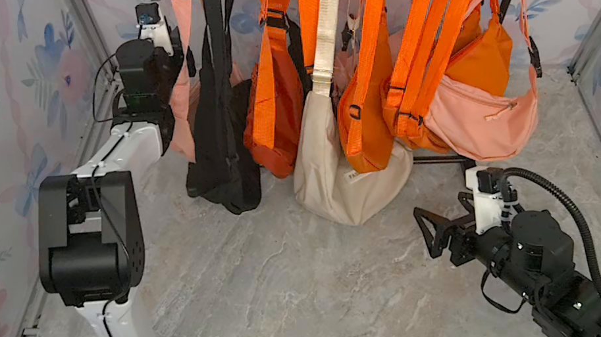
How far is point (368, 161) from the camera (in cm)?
87.2
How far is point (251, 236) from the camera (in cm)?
95.3
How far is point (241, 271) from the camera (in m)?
0.909
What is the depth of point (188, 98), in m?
0.863
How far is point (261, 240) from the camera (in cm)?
94.7
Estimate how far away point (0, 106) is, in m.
0.851
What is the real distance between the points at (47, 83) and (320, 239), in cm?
64.4
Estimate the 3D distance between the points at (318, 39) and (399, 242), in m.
0.424
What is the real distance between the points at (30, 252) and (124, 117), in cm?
43.1
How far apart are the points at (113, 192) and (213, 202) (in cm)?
32.3
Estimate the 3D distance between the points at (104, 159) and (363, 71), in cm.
39.5
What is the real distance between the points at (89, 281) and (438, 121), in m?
0.622
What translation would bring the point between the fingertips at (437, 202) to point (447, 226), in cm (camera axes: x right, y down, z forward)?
-1.1, 1.7, -10.2
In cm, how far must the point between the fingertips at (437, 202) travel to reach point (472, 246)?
10.5
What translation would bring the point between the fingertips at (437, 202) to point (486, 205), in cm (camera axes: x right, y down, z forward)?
4.5, -1.3, -9.7
